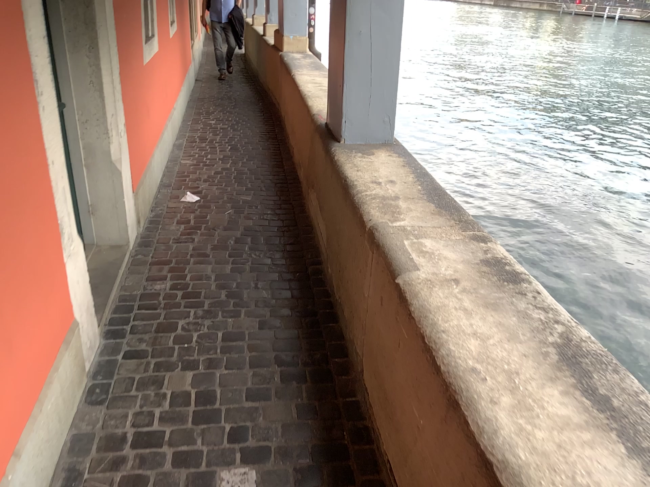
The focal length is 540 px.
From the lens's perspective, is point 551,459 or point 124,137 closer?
point 551,459

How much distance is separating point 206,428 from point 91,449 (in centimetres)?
36

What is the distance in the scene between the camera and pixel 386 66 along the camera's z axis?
2.76 metres

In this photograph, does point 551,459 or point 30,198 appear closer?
point 551,459

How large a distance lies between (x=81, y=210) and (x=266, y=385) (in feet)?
4.44

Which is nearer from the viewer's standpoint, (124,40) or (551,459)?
(551,459)

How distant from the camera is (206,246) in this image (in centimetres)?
312

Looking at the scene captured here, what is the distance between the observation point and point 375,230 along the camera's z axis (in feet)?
6.25

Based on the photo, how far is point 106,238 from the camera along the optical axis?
9.73 feet

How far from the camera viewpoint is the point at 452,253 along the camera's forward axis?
5.71 ft

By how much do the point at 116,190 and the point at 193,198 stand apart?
36.8 inches

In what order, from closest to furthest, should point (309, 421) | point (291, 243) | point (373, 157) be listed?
point (309, 421), point (373, 157), point (291, 243)

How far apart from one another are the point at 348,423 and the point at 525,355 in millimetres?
817

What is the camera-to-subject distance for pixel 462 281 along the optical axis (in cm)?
157

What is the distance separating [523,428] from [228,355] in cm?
139

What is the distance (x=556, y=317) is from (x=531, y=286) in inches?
5.5

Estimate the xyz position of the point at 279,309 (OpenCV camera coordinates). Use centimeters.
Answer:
(-19, 31, 254)

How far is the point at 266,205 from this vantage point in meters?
3.75

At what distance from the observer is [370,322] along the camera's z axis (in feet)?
6.33

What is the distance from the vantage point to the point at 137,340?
226 centimetres

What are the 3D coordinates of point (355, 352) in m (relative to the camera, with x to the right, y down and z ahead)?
(0.14, 0.44, 2.17)

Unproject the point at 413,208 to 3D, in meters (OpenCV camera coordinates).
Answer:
(0.36, -0.14, 2.08)

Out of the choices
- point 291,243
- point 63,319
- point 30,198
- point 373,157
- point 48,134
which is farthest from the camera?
point 291,243
